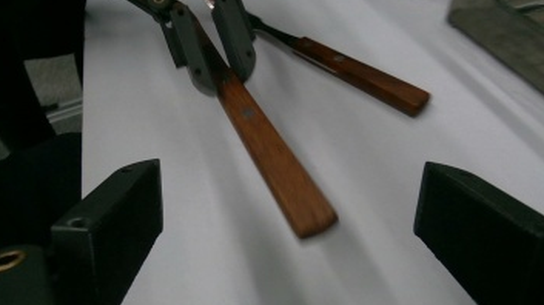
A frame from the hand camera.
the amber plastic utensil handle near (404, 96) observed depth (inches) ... 7.5
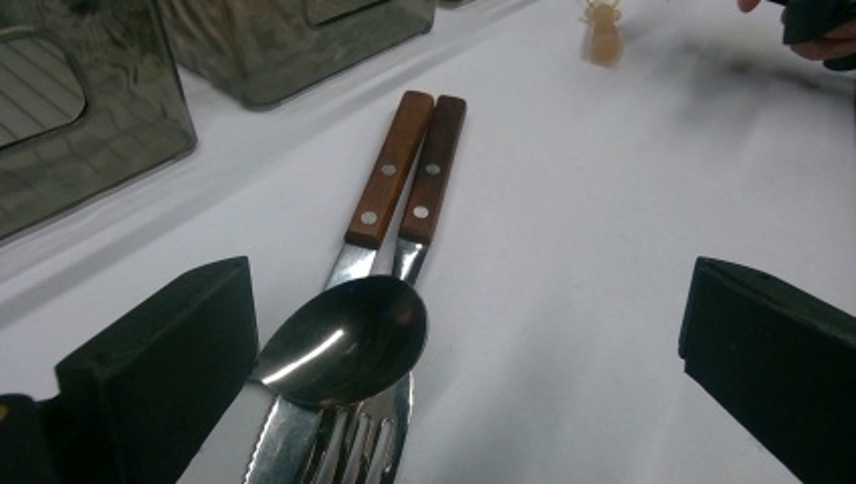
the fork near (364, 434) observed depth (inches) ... 4.6
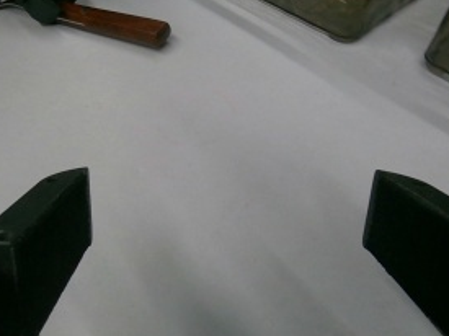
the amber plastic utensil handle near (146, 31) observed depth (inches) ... 8.3
